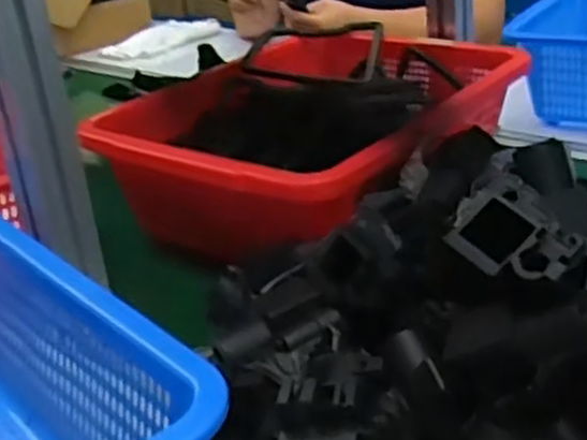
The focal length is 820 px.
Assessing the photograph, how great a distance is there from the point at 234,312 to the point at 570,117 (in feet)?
1.86

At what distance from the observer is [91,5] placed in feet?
5.08

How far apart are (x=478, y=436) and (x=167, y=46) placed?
127.0 cm

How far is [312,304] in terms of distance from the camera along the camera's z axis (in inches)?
19.31

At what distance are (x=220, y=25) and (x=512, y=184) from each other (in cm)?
132.2

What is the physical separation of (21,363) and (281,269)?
18.6cm

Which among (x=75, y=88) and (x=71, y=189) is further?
(x=75, y=88)

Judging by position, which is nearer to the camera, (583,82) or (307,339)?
(307,339)

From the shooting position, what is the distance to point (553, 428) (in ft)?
1.27

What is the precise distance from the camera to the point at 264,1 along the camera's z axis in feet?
4.28

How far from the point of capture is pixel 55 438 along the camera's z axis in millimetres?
519

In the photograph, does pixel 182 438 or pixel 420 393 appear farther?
pixel 420 393

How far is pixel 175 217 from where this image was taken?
76.3 cm

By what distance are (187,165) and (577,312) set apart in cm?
37.5

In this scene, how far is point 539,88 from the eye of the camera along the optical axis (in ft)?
3.14

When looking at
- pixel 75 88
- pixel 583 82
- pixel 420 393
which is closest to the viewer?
pixel 420 393

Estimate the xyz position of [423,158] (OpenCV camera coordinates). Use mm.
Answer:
(93, -44, 587)

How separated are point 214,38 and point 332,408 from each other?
1300mm

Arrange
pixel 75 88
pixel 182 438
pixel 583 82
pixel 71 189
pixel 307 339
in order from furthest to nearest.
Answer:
pixel 75 88 > pixel 583 82 > pixel 71 189 > pixel 307 339 > pixel 182 438

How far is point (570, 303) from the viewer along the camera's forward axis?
0.37 meters

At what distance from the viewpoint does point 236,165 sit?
640 mm

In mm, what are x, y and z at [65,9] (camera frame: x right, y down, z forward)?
(-422, -391, 1522)

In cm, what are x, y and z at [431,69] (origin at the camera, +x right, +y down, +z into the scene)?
(15.6, -16.9, 91.6)
